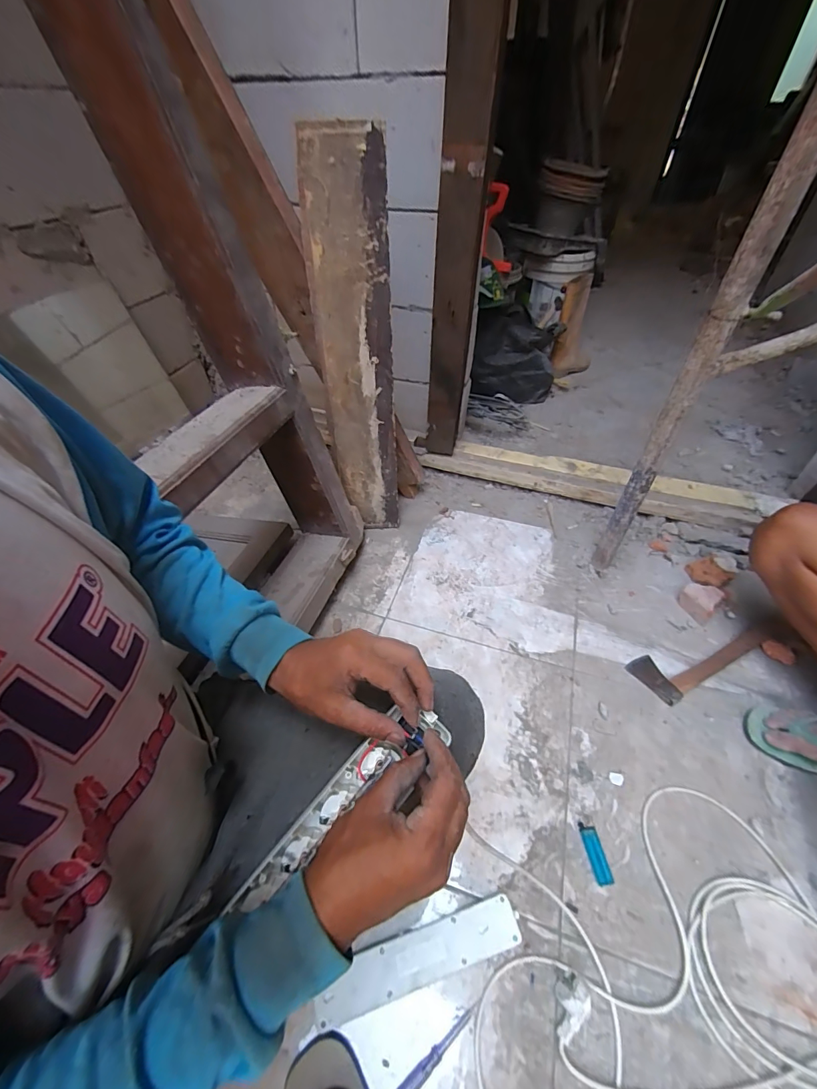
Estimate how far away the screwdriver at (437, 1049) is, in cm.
47.0
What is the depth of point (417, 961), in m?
0.513
